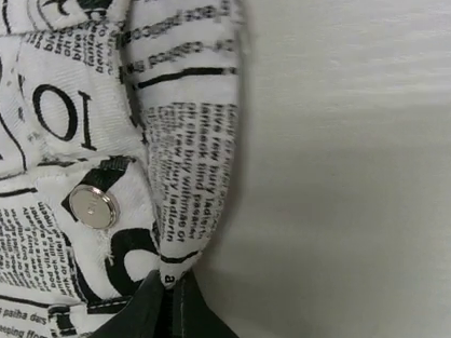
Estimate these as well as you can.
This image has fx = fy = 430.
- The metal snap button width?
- 1.9 cm
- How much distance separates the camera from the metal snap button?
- 14.8 cm
